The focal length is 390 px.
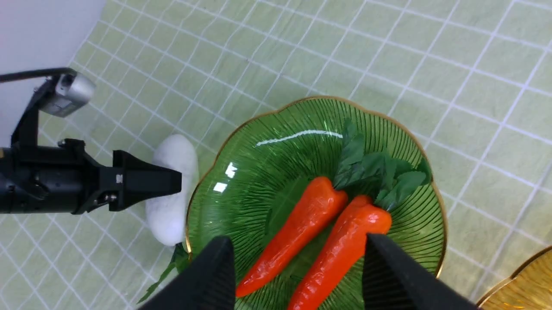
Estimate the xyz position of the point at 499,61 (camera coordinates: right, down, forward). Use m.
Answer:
(0.203, -0.095, 0.371)

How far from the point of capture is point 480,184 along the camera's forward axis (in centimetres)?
34.3

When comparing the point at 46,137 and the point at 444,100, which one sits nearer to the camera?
the point at 444,100

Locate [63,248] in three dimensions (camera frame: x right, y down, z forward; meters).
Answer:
(-0.298, 0.117, 0.531)

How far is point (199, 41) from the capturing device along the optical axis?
1.815ft

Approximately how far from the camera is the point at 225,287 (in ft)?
0.340

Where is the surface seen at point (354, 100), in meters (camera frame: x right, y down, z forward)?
(0.075, -0.066, 0.421)

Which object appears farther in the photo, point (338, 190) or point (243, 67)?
point (243, 67)

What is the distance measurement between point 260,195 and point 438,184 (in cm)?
18.1

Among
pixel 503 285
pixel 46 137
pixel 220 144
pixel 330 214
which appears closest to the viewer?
pixel 503 285

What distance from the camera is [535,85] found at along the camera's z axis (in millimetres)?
350

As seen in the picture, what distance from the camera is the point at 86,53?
2.157ft

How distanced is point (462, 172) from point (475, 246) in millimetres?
67

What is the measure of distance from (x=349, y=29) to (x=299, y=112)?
0.433 ft

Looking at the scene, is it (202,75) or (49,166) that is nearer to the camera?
(49,166)

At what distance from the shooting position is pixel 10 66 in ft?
2.040

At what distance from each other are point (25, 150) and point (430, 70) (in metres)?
0.380

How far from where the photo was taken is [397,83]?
16.03 inches

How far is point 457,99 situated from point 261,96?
0.218 metres

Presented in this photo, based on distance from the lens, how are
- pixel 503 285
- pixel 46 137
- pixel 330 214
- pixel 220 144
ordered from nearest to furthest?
pixel 503 285
pixel 330 214
pixel 220 144
pixel 46 137

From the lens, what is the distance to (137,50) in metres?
0.605

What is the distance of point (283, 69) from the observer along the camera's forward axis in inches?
18.73

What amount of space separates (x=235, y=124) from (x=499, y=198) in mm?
293
